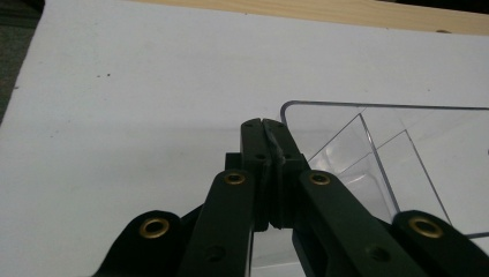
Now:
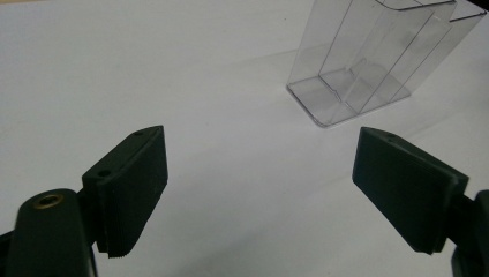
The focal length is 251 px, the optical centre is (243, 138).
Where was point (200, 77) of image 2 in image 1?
[340, 146]
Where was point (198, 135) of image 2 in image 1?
hidden
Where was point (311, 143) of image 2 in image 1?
hidden
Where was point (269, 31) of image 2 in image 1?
[410, 103]
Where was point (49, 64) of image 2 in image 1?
[209, 90]
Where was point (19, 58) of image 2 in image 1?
[185, 77]
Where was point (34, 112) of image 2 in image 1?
[196, 146]
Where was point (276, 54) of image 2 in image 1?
[414, 136]
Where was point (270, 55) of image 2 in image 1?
[408, 136]
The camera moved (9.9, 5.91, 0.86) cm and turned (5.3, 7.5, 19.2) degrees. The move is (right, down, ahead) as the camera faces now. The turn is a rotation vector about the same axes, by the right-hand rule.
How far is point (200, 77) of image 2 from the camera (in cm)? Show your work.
Match in image 1: (340, 146)
Lens distortion: small
With the camera's turn undone = (340, 146) rotated by (-5.3, -7.5, -19.2) degrees = (306, 142)
Shift in x = 306 - 200 = 106 px
Pixels from centre = 306 - 243 = 63 px
Depth = (focal length * move right - pixels from centre * move ahead) / shift = (251 * 9.9 - 63 * 0.86) / 106 = (2484.9 - 54.18) / 106 = 2430.72 / 106 = 22.9 cm
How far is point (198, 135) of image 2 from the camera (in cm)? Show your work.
Match in image 1: hidden, so can't triangulate
Estimated depth: about 18.9 cm
